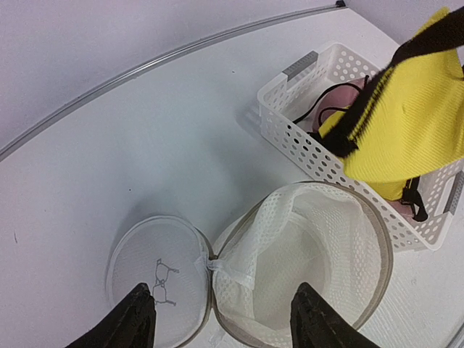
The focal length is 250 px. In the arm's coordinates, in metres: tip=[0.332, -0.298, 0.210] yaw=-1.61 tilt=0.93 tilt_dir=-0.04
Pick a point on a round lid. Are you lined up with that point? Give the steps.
Round lid: pixel (162, 253)
Spot straight below the gripper: (226, 293)
Offset right in the picture ≈ -0.079 m
Offset up in the picture ≈ 0.046 m
Picture right, in the arm's axes = (cos(yaw), sin(yaw)) = (cos(-1.61), sin(-1.61)) = (-0.039, -0.999)
Picture up, in the arm's axes = (-sin(yaw), cos(yaw)) = (0.999, -0.039)
Move = offset right * picture right + offset up * picture up = -0.079 * (-0.039, -0.999) + 0.046 * (0.999, -0.039) = (0.049, 0.077) m
Goal = tip + move = (0.332, -0.298) + (0.049, 0.077) = (0.381, -0.221) m
Distance to move = sqrt(0.049^2 + 0.077^2) = 0.091 m
Lined up (within 0.02 m)? 0.091 >= 0.02, so no
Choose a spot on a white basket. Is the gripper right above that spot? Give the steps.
White basket: pixel (287, 97)
Spot straight below the gripper: (226, 293)
Offset right in the picture ≈ 0.091 m
Offset up in the picture ≈ 0.259 m
Picture right, in the arm's axes = (cos(yaw), sin(yaw)) = (cos(-1.61), sin(-1.61)) = (-0.039, -0.999)
Picture up, in the arm's axes = (-sin(yaw), cos(yaw)) = (0.999, -0.039)
Move = offset right * picture right + offset up * picture up = 0.091 * (-0.039, -0.999) + 0.259 * (0.999, -0.039) = (0.255, -0.101) m
Goal = tip + move = (0.332, -0.298) + (0.255, -0.101) = (0.587, -0.399) m
Distance to move = sqrt(0.255^2 + (-0.101)^2) = 0.274 m
Lined up (within 0.02 m)? 0.274 >= 0.02, so no
